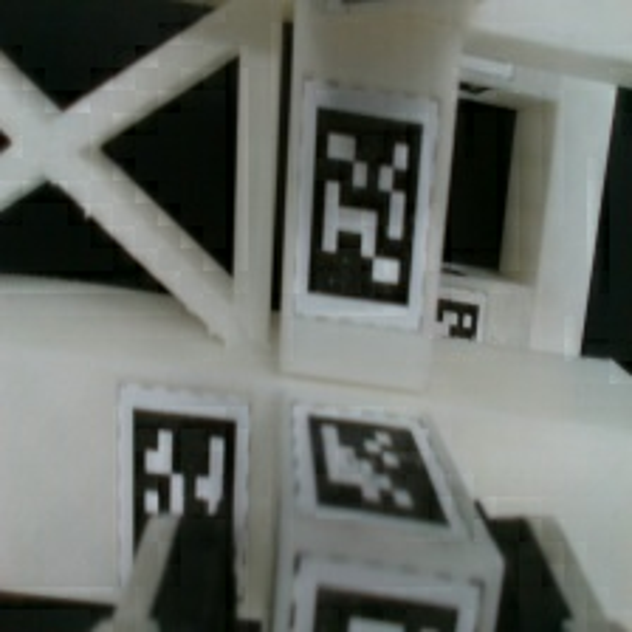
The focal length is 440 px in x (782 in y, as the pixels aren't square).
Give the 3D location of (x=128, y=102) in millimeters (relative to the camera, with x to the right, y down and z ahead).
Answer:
(-39, -24, 90)

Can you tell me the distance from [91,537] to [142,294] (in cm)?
3.4

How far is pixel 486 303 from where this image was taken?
0.543 feet

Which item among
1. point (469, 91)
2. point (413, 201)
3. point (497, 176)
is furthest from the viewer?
point (497, 176)

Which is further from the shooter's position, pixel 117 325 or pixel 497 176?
pixel 497 176

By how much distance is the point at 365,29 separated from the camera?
82 millimetres

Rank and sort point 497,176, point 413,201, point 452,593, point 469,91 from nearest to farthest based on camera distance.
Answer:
point 452,593, point 413,201, point 469,91, point 497,176

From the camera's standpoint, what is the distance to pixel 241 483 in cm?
9.3

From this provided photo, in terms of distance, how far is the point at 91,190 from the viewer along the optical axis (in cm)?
9.3

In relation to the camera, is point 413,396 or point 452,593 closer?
point 452,593

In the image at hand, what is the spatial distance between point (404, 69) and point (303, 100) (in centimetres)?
1.9

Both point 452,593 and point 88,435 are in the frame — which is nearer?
point 452,593

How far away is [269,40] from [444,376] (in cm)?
5.5

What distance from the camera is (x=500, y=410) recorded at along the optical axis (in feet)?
0.310

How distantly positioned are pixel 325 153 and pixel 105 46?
0.394 ft

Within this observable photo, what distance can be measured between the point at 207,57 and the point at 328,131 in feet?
0.087

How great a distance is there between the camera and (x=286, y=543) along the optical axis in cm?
6.3

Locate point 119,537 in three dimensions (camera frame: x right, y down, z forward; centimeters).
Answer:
(-4.2, 2.7, 9.4)

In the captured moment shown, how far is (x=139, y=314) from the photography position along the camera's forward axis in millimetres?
102

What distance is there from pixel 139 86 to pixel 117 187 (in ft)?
0.044

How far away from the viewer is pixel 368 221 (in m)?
0.087

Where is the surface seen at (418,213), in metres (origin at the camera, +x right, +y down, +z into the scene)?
(0.019, -0.011, 0.087)

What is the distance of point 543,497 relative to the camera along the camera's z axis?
95 millimetres
